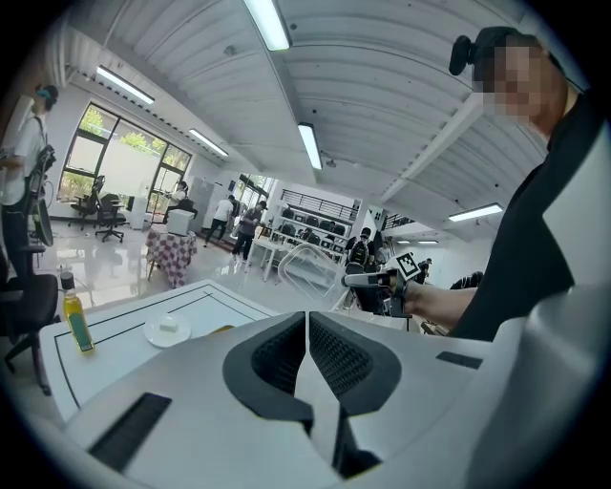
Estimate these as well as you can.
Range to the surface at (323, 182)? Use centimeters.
424.1 cm

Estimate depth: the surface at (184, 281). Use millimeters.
1618 mm

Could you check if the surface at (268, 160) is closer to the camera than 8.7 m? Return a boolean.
True

